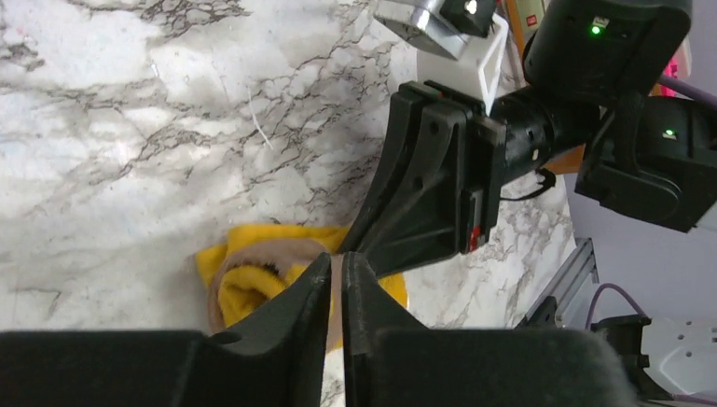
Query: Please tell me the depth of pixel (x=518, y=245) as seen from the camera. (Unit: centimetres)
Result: Roughly 54 cm from the viewpoint.
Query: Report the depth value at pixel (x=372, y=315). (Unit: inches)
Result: The camera is 3 in from pixel (x=372, y=315).
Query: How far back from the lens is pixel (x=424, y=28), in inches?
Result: Around 8 in.
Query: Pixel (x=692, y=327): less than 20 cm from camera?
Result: No.
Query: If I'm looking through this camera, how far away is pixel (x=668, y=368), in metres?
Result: The camera is 0.39 m from pixel (x=668, y=368).
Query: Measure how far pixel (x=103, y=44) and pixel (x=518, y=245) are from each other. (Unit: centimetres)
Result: About 50 cm apart.
